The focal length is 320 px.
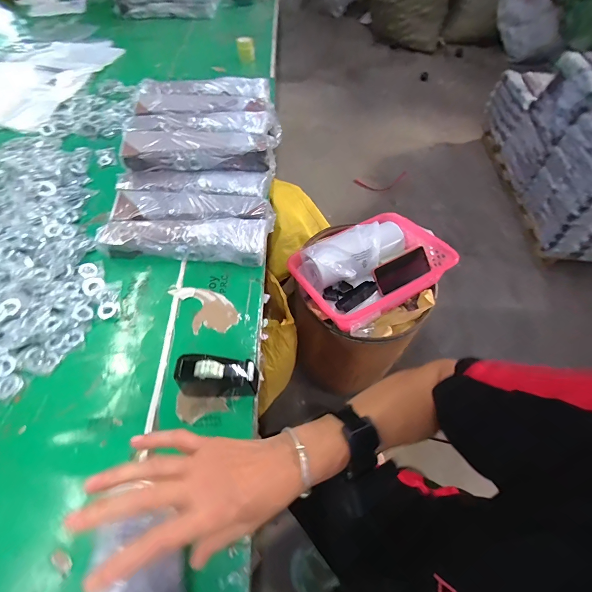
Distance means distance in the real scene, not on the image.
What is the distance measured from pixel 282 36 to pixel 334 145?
1.080 m

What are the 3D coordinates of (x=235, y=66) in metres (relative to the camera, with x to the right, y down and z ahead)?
(-0.191, -0.722, 1.004)

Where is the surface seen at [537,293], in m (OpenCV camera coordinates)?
(0.980, -0.009, 1.294)

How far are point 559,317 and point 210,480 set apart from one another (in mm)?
1634

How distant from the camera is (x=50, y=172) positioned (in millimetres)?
672

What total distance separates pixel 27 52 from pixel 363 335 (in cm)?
126.3

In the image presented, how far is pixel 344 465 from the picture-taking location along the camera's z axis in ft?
1.024

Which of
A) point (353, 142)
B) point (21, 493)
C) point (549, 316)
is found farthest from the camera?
point (353, 142)

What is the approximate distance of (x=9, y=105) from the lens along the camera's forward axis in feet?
2.702

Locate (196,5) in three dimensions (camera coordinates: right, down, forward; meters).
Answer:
(-0.348, -1.013, 1.114)

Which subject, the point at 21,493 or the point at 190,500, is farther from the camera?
the point at 21,493

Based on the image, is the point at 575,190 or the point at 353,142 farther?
the point at 353,142

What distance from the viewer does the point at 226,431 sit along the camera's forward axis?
467 mm

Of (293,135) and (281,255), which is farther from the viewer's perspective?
(293,135)

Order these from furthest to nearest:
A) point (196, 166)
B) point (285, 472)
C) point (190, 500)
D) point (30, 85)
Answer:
point (30, 85) → point (196, 166) → point (285, 472) → point (190, 500)

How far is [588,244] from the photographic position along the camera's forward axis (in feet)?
3.691

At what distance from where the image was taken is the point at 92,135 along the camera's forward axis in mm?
797

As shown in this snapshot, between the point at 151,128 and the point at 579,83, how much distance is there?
1407 mm

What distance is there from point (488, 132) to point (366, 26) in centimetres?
137.5

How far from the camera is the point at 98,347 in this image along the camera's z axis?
52.9cm

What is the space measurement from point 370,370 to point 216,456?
691mm

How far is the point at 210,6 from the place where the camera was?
112.1 cm

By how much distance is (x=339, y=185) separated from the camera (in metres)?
2.075
